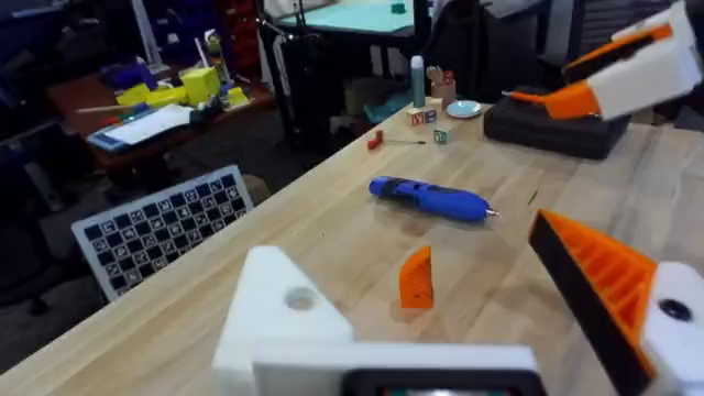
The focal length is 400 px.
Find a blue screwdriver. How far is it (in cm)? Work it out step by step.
Location: (429, 198)
Edges: (369, 182), (495, 214)
Size in the image = √((495 − 369)² + (214 − 182)²) = 130 px
Physical size ≈ 22.0 cm
Distance = focal length × physical size / size in the image = 400 × 22.0 / 130 = 67.7 cm
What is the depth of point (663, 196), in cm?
61.6
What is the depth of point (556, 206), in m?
0.634
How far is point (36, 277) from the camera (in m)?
1.375
